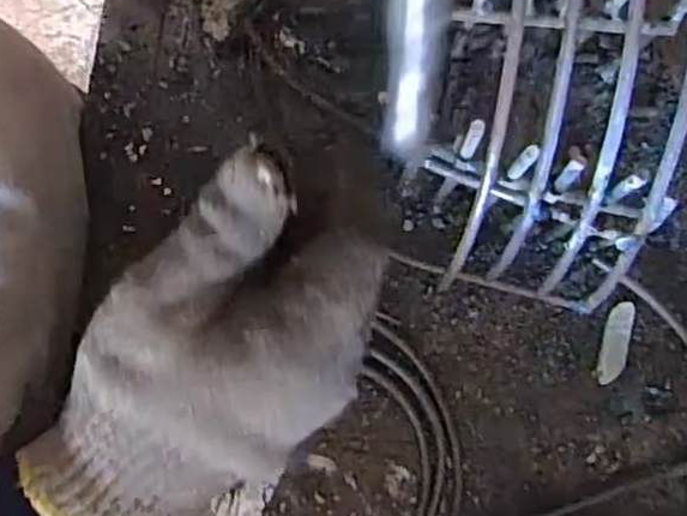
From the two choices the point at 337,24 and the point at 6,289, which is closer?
the point at 6,289

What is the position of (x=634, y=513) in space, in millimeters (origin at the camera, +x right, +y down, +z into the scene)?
(135, 118, 355)

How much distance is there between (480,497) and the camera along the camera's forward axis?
356 mm

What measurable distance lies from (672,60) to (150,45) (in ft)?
0.863

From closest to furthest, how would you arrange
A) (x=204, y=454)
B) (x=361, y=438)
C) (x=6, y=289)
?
(x=204, y=454) → (x=6, y=289) → (x=361, y=438)

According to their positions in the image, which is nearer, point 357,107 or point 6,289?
point 6,289

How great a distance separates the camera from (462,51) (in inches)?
14.86

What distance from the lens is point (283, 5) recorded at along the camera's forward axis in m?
0.378

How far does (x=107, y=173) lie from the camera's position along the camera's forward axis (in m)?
0.365

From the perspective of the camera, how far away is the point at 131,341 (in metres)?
0.234

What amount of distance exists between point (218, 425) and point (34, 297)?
104 millimetres

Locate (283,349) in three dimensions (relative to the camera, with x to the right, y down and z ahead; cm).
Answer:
(-1.8, 2.8, 23.4)

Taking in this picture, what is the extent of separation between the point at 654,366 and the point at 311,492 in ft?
0.573

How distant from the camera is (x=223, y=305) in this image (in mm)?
237

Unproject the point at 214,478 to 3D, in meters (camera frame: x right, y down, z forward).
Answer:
(-0.042, 0.072, 0.251)

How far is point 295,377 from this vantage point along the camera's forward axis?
0.235 metres

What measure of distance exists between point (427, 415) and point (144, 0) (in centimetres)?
24.8

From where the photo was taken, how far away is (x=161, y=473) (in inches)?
9.48

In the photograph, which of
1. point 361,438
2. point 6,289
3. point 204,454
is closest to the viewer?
point 204,454

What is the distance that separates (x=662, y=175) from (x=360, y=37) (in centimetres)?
16.7

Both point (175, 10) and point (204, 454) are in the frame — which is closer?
point (204, 454)

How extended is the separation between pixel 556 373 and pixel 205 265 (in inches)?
7.96

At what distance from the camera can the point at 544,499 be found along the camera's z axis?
0.356m
